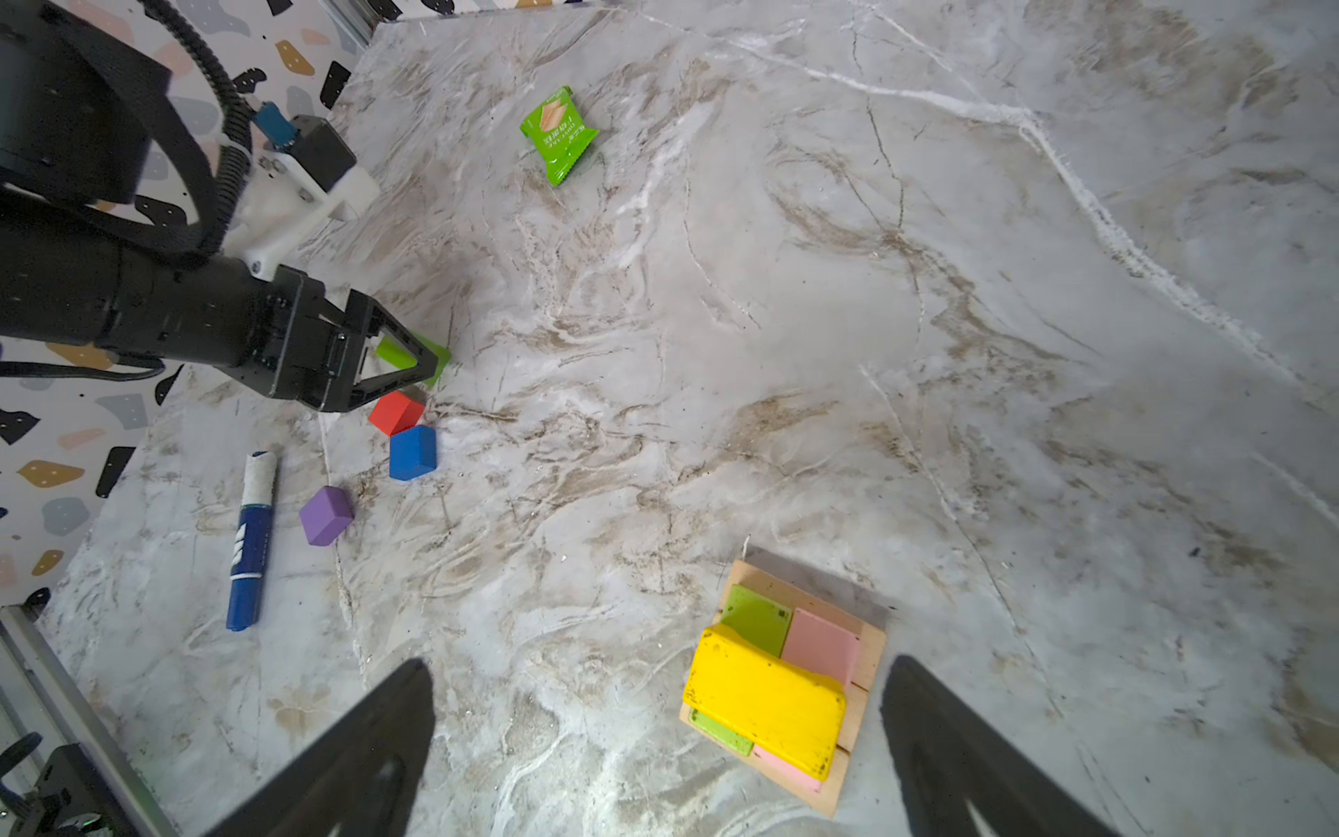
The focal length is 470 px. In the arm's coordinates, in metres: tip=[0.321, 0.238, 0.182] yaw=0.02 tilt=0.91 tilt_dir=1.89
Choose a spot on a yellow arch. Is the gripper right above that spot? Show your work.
Yellow arch: at (764, 706)
Going straight down, the gripper lands at: (746, 650)
Error right in the image ≈ 0.005 m
Error up in the image ≈ -0.018 m
Image right, in the arm's axes = (cos(yaw), sin(yaw)) = (cos(0.02), sin(0.02)) = (1.000, 0.020)
Image up, in the arm's axes = (-sin(yaw), cos(yaw)) = (-0.020, 1.000)
Move = error right × image right + error up × image up = 0.005 × (1.000, 0.020) + (-0.018) × (-0.020, 1.000) = (0.005, -0.018) m
Goal = tip + move = (0.321, 0.238) + (0.005, -0.018) = (0.326, 0.220) m
Distance to move = √(0.005² + (-0.018)²) = 0.019 m
Lined up (within 0.02 m)? 0.019 < 0.02, so yes
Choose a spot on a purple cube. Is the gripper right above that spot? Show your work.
Purple cube: at (326, 515)
Going straight down, the gripper lands at: (746, 650)
Error right in the image ≈ -0.311 m
Error up in the image ≈ 0.077 m
Image right, in the arm's axes = (cos(yaw), sin(yaw)) = (cos(0.02), sin(0.02)) = (1.000, 0.020)
Image up, in the arm's axes = (-sin(yaw), cos(yaw)) = (-0.020, 1.000)
Move = error right × image right + error up × image up = -0.311 × (1.000, 0.020) + 0.077 × (-0.020, 1.000) = (-0.313, 0.071) m
Goal = tip + move = (0.321, 0.238) + (-0.313, 0.071) = (0.008, 0.309) m
Distance to move = √((-0.313)² + 0.071²) = 0.321 m
Lined up (within 0.02 m)? 0.321 ≥ 0.02, so no
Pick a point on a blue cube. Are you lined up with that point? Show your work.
Blue cube: at (413, 452)
Going straight down, the gripper lands at: (746, 650)
Error right in the image ≈ -0.237 m
Error up in the image ≈ 0.115 m
Image right, in the arm's axes = (cos(yaw), sin(yaw)) = (cos(0.02), sin(0.02)) = (1.000, 0.020)
Image up, in the arm's axes = (-sin(yaw), cos(yaw)) = (-0.020, 1.000)
Move = error right × image right + error up × image up = -0.237 × (1.000, 0.020) + 0.115 × (-0.020, 1.000) = (-0.239, 0.110) m
Goal = tip + move = (0.321, 0.238) + (-0.239, 0.110) = (0.082, 0.348) m
Distance to move = √((-0.239)² + 0.110²) = 0.263 m
Lined up (within 0.02 m)? 0.263 ≥ 0.02, so no
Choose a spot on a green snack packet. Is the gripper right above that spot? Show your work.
Green snack packet: at (558, 134)
Going straight down, the gripper lands at: (746, 650)
Error right in the image ≈ -0.133 m
Error up in the image ≈ 0.355 m
Image right, in the arm's axes = (cos(yaw), sin(yaw)) = (cos(0.02), sin(0.02)) = (1.000, 0.020)
Image up, in the arm's axes = (-sin(yaw), cos(yaw)) = (-0.020, 1.000)
Move = error right × image right + error up × image up = -0.133 × (1.000, 0.020) + 0.355 × (-0.020, 1.000) = (-0.140, 0.352) m
Goal = tip + move = (0.321, 0.238) + (-0.140, 0.352) = (0.181, 0.590) m
Distance to move = √((-0.140)² + 0.352²) = 0.379 m
Lined up (within 0.02 m)? 0.379 ≥ 0.02, so no
